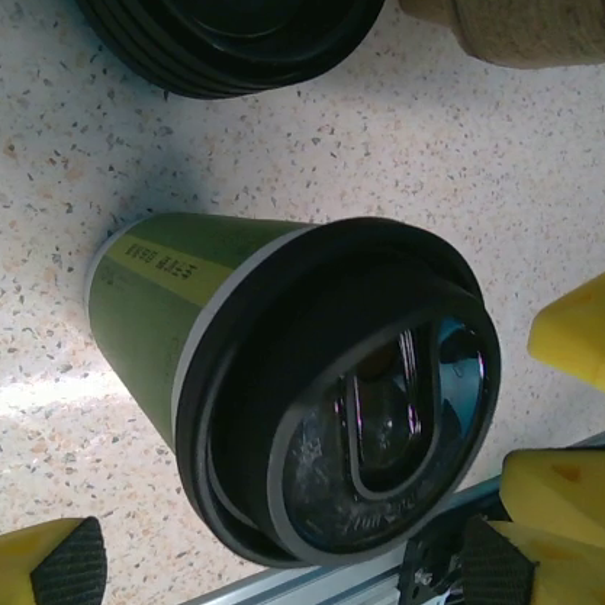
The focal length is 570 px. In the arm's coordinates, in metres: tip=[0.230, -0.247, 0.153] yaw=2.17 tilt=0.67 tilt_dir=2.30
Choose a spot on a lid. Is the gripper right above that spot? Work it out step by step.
Lid: pixel (341, 414)
Where the gripper would land: (194, 466)
Offset right in the image ~ 0.028 m
Offset up in the image ~ 0.007 m
Image right, in the arm's axes = (cos(yaw), sin(yaw)) = (cos(2.17), sin(2.17)) = (-0.564, 0.826)
Image up, in the arm's axes = (-sin(yaw), cos(yaw)) = (-0.826, -0.564)
Move = offset right * image right + offset up * image up = 0.028 * (-0.564, 0.826) + 0.007 * (-0.826, -0.564) = (-0.022, 0.019) m
New position = tip + move = (0.230, -0.247) + (-0.022, 0.019) = (0.208, -0.228) m
Distance to move = sqrt((-0.022)**2 + 0.019**2) = 0.029 m
Lined up (within 0.02 m)? 0.029 >= 0.02, so no
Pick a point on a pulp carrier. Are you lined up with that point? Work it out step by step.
Pulp carrier: pixel (566, 28)
Where the gripper would land: (194, 466)
Offset right in the image ~ 0.158 m
Offset up in the image ~ 0.091 m
Image right, in the arm's axes = (cos(yaw), sin(yaw)) = (cos(2.17), sin(2.17)) = (-0.564, 0.826)
Image up, in the arm's axes = (-sin(yaw), cos(yaw)) = (-0.826, -0.564)
Move = offset right * image right + offset up * image up = 0.158 * (-0.564, 0.826) + 0.091 * (-0.826, -0.564) = (-0.164, 0.079) m
New position = tip + move = (0.230, -0.247) + (-0.164, 0.079) = (0.066, -0.168) m
Distance to move = sqrt((-0.164)**2 + 0.079**2) = 0.182 m
Lined up (within 0.02 m)? 0.182 >= 0.02, so no
